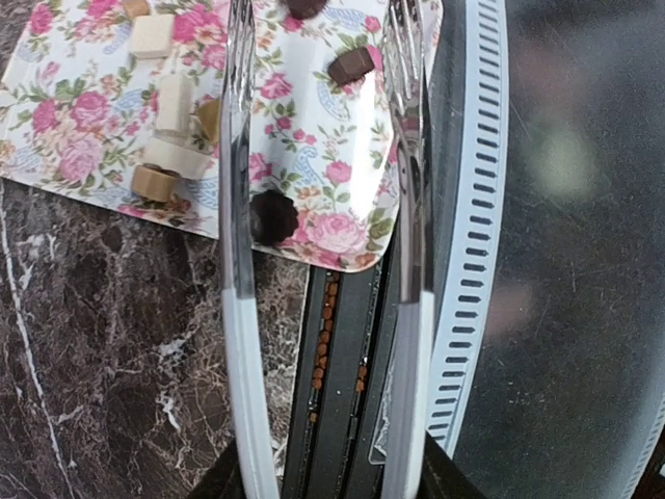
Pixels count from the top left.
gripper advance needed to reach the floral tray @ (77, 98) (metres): 0.149
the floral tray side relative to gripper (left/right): left
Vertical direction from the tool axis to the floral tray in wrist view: up
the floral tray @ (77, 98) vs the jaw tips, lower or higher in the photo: higher
